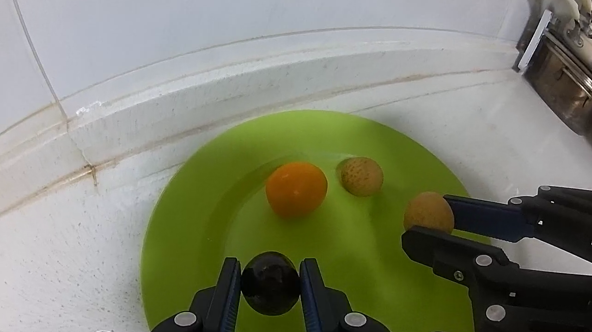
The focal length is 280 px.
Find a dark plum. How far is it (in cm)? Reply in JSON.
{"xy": [270, 290], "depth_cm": 10.8}
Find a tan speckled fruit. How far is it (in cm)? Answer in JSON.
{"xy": [362, 177], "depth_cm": 17.2}
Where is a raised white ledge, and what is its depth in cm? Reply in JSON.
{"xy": [181, 98], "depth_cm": 19.3}
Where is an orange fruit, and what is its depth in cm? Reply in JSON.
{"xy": [296, 189], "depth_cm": 15.7}
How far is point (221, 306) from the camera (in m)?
0.087
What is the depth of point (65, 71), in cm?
14.0
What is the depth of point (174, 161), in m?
0.205
